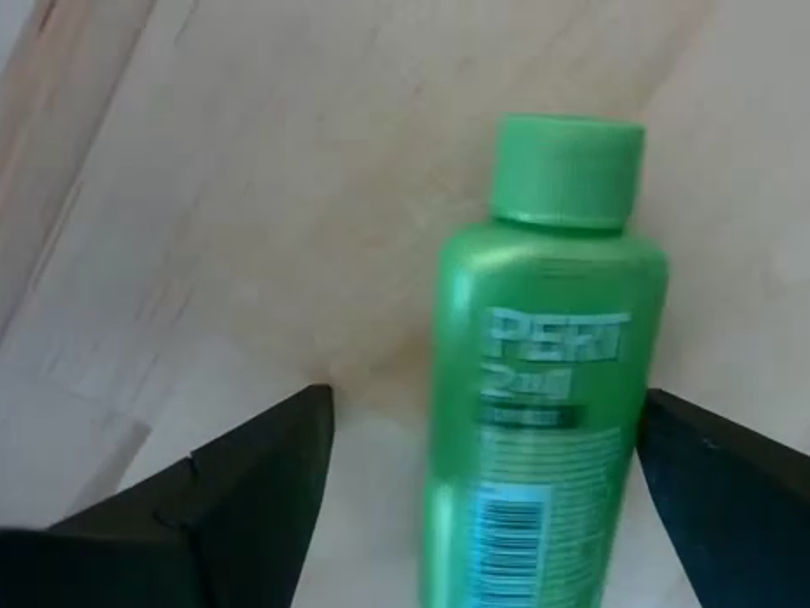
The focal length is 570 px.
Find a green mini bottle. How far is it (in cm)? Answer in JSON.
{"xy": [547, 384], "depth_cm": 8.9}
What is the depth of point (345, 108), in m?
0.093
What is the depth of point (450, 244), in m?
0.093
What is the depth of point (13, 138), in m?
0.082
